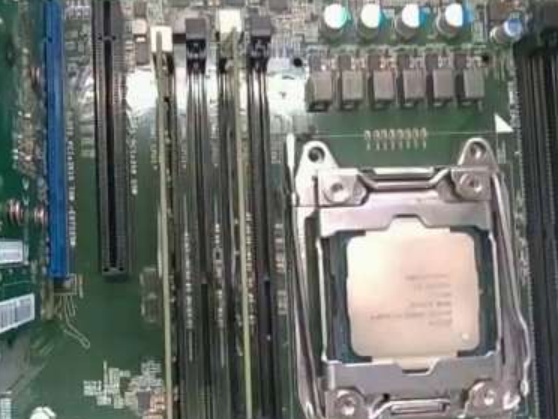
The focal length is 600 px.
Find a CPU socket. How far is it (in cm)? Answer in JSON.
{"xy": [405, 310], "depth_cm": 19.1}
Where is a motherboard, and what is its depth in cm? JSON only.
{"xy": [185, 158], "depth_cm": 19.6}
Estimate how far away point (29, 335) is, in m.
0.167
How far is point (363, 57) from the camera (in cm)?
20.2
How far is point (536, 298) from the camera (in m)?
0.200
